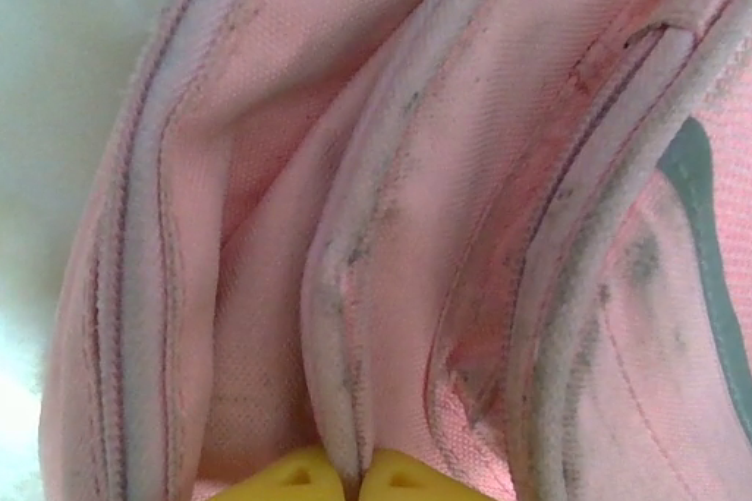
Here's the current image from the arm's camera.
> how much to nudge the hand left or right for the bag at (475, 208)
right 0.026 metres
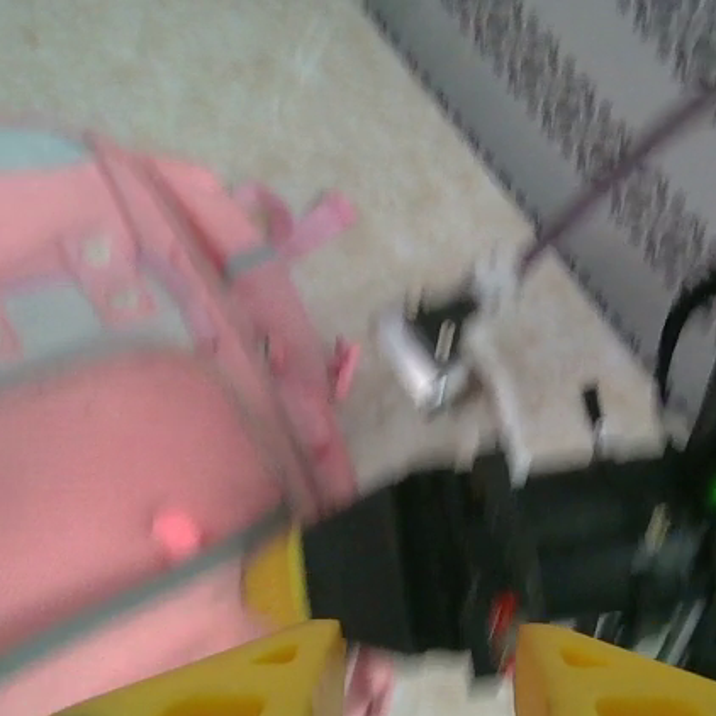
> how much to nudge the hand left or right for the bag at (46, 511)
left 0.145 metres
